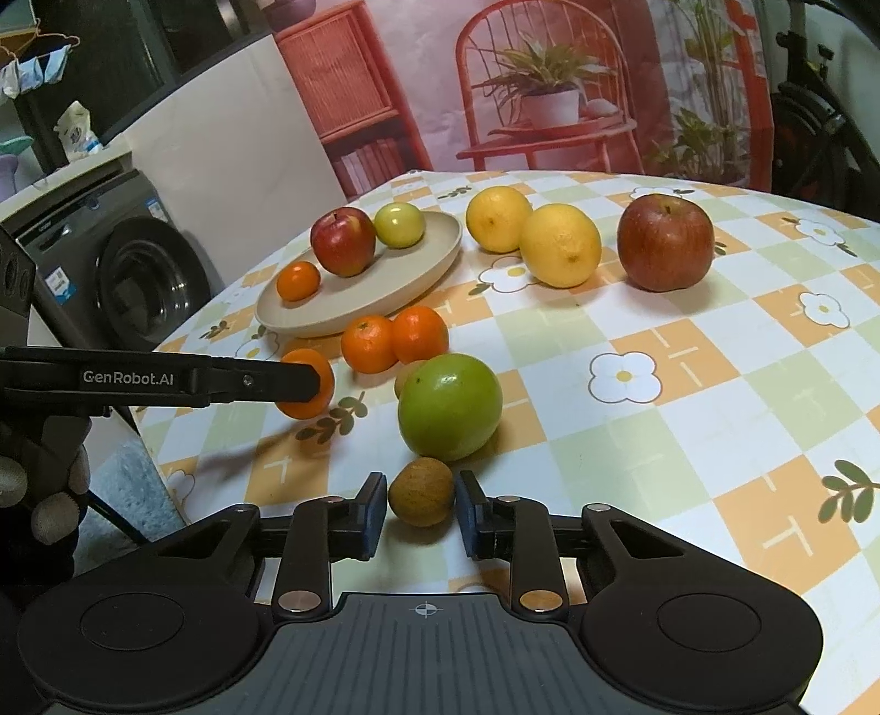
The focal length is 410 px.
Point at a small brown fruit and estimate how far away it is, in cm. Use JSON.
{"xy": [421, 499], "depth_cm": 13.2}
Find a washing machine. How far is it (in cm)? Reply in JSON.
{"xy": [138, 275], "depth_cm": 105.5}
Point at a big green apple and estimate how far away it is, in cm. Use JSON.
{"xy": [450, 407], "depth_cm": 16.6}
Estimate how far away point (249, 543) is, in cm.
7.9
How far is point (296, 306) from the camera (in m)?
0.369
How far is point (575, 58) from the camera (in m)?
0.656
